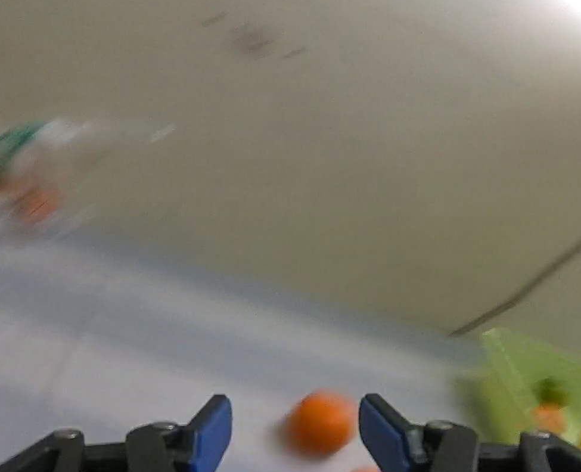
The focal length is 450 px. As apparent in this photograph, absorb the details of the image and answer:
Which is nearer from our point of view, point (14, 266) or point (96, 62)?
point (14, 266)

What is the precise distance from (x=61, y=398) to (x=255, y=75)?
0.309 meters

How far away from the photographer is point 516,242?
1.524 feet

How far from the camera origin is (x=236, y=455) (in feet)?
0.748

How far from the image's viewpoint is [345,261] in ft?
1.522

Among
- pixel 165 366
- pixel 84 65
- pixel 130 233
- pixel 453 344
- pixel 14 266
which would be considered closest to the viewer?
pixel 165 366

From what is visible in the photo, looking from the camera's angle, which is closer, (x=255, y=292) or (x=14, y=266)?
(x=14, y=266)

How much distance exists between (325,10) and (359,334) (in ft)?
1.010

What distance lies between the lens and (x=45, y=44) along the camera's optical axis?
1.176 ft

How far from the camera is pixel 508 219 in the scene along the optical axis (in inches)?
17.88

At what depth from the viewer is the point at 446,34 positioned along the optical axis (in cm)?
37.9

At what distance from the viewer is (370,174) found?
1.414 feet

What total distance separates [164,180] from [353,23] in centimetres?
23.2

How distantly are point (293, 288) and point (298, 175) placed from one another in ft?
0.396

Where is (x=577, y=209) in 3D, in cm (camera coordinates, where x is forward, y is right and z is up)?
(45.1, 33.8, 4.3)

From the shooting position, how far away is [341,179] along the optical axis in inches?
16.99

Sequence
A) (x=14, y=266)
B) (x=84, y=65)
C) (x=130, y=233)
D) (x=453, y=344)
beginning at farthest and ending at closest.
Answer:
(x=453, y=344), (x=130, y=233), (x=84, y=65), (x=14, y=266)

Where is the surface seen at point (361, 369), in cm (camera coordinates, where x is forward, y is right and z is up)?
(35.8, 6.0, -11.1)

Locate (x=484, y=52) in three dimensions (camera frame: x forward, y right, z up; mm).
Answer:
(386, 187, 189)

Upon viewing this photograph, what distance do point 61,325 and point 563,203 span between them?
1.692ft

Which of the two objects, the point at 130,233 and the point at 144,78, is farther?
the point at 130,233

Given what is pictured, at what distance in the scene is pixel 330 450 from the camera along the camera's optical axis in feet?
0.797

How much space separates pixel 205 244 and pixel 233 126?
12.3 centimetres
